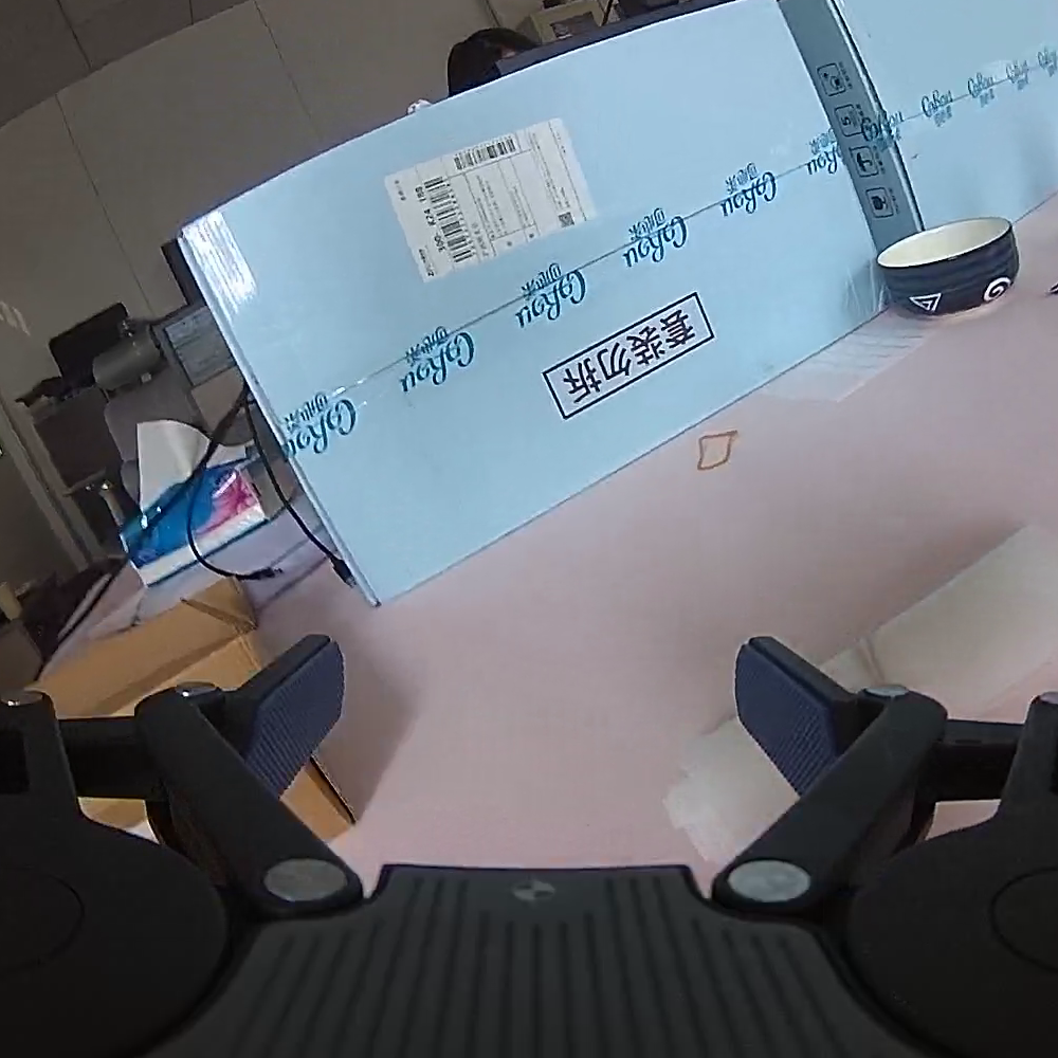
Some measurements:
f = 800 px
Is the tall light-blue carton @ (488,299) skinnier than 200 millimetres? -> no
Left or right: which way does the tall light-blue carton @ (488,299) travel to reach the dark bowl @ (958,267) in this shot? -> right
